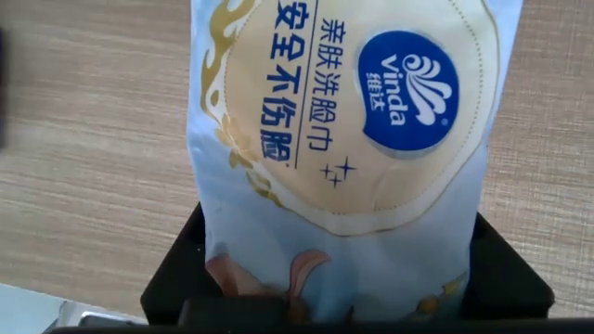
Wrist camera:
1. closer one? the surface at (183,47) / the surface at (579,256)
Looking at the surface at (183,47) and the surface at (579,256), what sits nearer the lens is the surface at (579,256).
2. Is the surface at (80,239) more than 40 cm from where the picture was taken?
Nope.
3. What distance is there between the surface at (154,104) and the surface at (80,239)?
A string stretched from the surface at (154,104) to the surface at (80,239) would measure 12.2 cm.
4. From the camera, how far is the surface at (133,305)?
The surface at (133,305) appears at a camera distance of 22.7 cm.
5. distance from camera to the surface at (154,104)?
The surface at (154,104) sits 22.8 cm from the camera.
